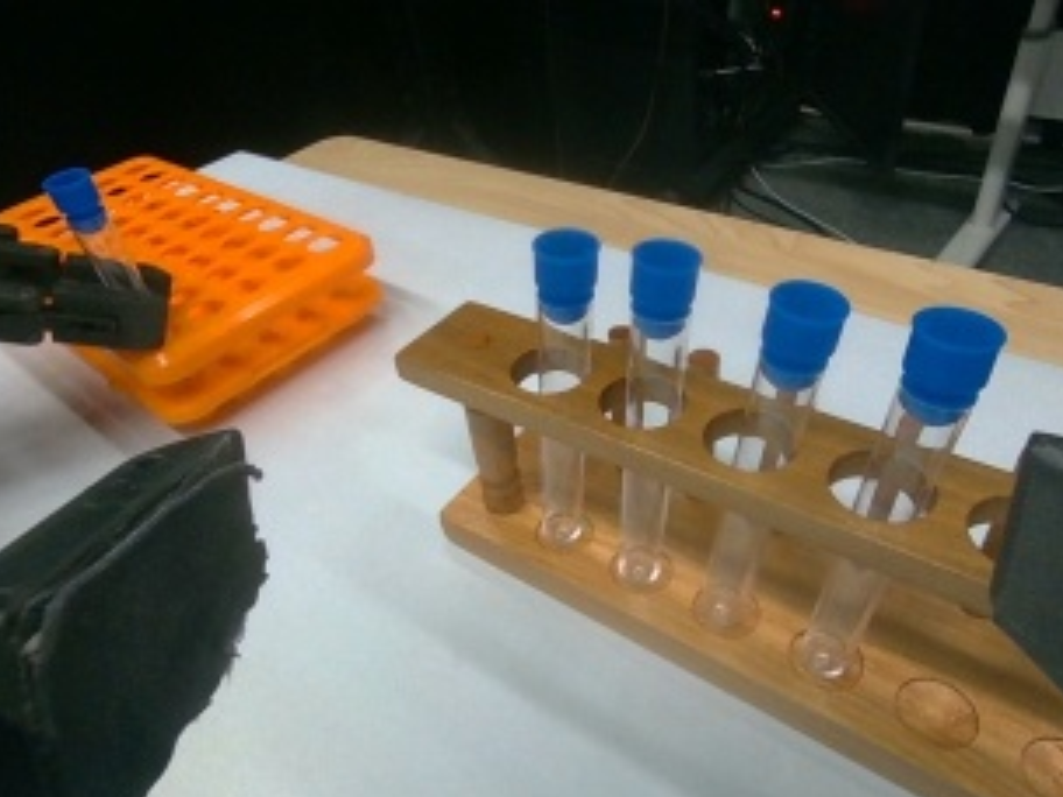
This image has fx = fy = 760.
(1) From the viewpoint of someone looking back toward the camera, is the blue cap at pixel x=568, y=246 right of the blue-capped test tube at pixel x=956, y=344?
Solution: yes
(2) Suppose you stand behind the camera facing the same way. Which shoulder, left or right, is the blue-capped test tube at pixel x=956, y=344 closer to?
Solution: right
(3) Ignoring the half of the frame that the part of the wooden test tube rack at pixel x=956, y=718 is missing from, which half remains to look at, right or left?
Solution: right
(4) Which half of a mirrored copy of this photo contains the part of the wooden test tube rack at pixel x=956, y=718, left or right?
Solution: left
